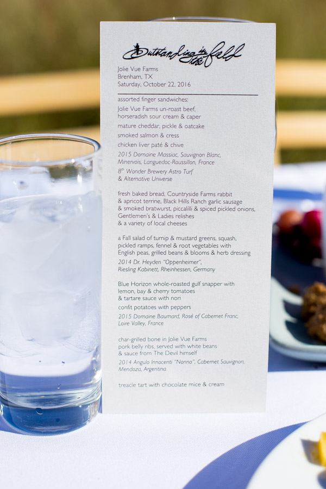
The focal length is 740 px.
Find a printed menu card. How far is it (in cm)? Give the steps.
Location: (187, 214)
Opposite edges: (182, 410), (190, 24)
Apparent size = √((190 - 182)² + (410 - 24)²) = 386 px
Actual size ≈ 22.6 cm
Distance = focal length · actual size / apparent size = 740 · 22.6 / 386 = 43.3 cm
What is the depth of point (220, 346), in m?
0.446
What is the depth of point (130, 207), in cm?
43.1
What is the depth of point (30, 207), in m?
0.406
